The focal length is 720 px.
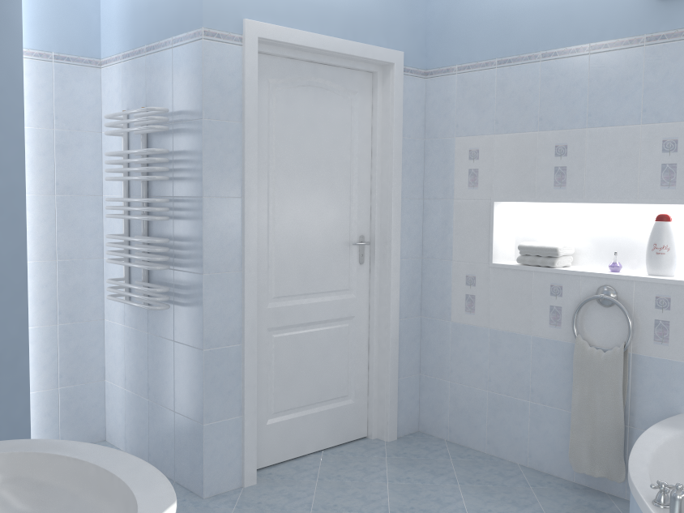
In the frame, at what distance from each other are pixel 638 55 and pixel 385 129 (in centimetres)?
130

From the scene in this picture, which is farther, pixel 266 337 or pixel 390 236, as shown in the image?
pixel 390 236

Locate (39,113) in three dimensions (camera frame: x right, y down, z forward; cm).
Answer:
(-151, -71, 355)

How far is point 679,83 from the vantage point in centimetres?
299

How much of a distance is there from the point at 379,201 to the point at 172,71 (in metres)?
1.30

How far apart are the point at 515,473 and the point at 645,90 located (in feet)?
6.19

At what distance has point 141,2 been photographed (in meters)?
3.40

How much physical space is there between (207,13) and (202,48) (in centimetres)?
15

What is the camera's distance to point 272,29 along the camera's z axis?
10.6 ft

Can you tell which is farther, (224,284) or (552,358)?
(552,358)

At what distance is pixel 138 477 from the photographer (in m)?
1.27

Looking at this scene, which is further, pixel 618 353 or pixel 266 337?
pixel 266 337

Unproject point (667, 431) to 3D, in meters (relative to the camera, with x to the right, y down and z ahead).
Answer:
(1.26, 0.68, 2.81)

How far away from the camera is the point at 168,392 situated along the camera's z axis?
3.38 m

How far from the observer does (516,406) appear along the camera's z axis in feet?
12.0

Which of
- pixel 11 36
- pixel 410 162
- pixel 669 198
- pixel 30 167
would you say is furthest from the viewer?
pixel 410 162

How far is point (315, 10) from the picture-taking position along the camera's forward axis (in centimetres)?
343

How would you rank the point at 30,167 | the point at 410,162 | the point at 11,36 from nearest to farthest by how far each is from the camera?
1. the point at 11,36
2. the point at 30,167
3. the point at 410,162

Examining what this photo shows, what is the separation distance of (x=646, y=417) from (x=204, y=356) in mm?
1950

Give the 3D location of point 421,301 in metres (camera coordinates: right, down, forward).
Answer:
(0.45, 0.25, 4.09)

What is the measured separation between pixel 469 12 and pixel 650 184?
4.39ft

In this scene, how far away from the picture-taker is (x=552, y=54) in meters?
3.41

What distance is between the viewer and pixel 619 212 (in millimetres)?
3409
